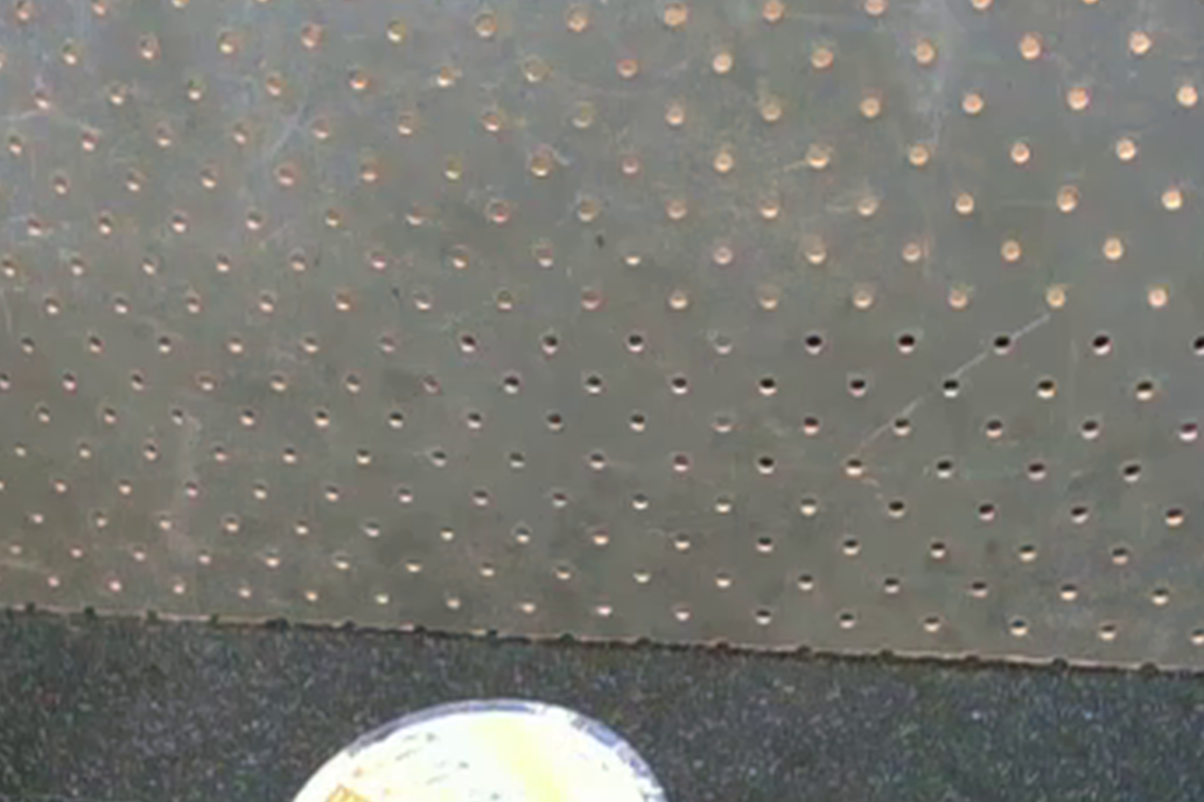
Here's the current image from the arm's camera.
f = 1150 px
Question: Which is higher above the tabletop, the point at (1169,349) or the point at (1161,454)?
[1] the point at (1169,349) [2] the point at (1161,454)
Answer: 1

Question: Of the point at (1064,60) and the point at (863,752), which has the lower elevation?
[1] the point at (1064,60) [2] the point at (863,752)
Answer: 2

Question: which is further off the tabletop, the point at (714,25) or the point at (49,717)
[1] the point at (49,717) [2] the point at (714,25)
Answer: 2

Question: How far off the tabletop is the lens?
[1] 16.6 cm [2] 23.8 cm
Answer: 2

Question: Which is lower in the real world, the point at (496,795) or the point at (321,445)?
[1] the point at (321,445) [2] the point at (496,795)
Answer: 2

